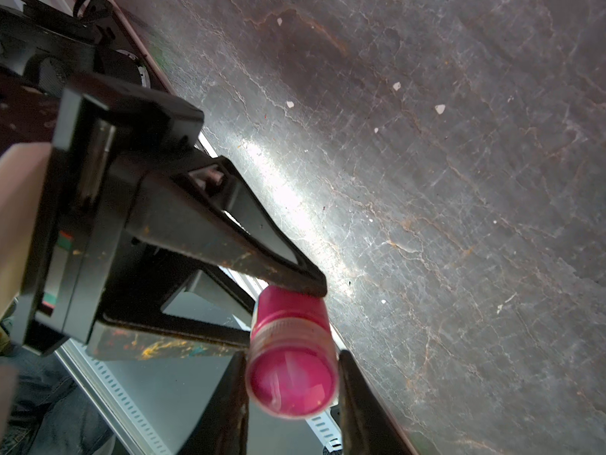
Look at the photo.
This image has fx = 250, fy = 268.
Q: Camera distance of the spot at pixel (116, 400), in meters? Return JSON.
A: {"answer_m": 0.536}
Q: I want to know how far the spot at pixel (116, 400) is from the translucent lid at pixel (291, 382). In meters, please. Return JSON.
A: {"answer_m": 0.665}
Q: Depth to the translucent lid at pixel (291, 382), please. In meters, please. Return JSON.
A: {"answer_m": 0.088}
